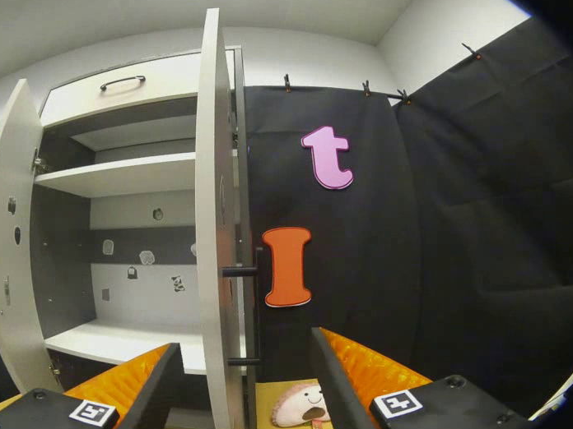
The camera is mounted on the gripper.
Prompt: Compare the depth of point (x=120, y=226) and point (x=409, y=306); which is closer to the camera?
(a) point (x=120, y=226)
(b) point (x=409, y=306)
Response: a

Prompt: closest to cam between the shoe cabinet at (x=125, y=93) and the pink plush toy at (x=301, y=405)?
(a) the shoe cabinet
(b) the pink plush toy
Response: a

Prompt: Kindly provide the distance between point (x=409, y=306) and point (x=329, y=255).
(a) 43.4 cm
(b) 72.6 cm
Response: a

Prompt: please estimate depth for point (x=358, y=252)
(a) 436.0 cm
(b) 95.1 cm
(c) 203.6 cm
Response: b

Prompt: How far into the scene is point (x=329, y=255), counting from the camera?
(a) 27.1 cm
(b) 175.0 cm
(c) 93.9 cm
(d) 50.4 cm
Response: c

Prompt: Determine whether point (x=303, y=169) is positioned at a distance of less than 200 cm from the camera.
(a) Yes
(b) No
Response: a

